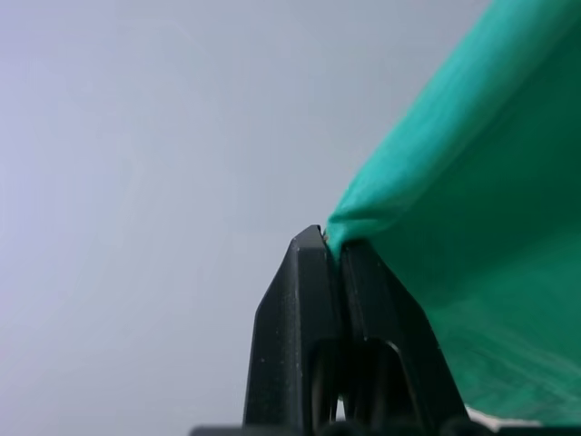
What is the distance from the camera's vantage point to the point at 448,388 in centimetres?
5.9

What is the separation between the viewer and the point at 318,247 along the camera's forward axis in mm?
80

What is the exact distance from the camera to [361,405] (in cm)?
6.7

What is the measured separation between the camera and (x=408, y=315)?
67 millimetres

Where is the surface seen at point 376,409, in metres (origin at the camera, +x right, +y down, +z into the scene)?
(0.016, 0.034, 0.064)

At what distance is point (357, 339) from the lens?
63mm

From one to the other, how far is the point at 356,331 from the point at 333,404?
0.015 m

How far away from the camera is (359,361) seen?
0.064m

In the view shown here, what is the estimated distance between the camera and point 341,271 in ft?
0.252

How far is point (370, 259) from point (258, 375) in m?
0.034

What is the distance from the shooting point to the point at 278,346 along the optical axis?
63mm

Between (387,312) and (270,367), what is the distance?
0.077ft

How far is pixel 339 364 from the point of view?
0.064 m

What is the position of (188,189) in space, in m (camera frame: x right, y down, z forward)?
(-0.138, -0.043, 0.491)

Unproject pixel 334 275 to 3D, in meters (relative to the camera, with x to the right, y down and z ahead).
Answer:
(0.010, 0.012, 0.077)

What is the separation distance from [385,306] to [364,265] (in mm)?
11

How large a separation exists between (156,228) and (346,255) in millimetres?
474
